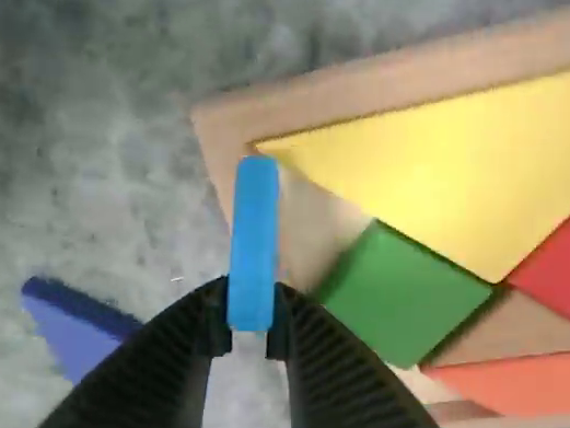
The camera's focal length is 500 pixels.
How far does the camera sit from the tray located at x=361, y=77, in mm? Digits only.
106
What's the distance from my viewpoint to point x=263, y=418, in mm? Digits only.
178
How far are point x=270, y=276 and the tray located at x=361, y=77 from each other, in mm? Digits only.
47
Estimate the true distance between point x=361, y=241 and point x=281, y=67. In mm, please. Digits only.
47
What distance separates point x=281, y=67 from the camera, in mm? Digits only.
115
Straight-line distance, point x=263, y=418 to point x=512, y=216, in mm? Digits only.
112
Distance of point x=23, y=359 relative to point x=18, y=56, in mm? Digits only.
103
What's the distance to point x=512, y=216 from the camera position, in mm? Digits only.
119
